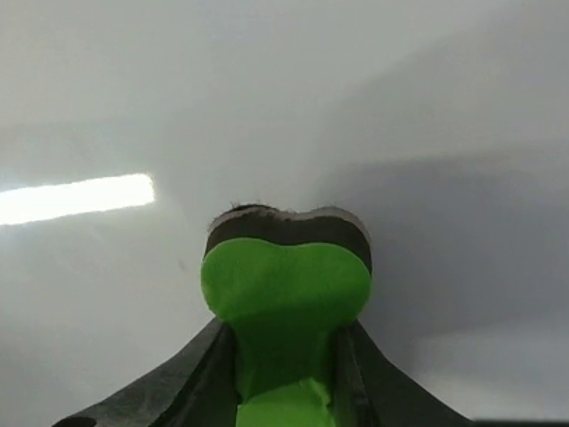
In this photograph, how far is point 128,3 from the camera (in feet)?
0.47

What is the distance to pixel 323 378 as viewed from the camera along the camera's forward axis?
0.13m

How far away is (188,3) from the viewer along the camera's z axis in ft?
0.46

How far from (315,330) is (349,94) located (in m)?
0.06

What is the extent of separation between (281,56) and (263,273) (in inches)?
2.21

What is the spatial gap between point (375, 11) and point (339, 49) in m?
0.01

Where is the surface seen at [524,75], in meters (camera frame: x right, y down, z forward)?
(0.055, -0.032, 0.126)

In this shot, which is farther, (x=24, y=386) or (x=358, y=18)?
(x=24, y=386)

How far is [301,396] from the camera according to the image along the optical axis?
13.2 centimetres

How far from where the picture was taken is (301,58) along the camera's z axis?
137 mm

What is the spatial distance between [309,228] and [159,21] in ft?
0.22

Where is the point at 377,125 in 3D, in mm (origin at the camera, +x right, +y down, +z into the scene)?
(23, -22, 139)

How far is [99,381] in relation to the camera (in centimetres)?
19.8

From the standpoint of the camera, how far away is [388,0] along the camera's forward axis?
0.417 ft

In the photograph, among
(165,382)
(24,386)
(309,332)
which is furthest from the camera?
(24,386)

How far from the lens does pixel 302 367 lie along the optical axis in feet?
0.41

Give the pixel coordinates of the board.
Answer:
(269, 129)

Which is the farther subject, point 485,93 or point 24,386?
point 24,386
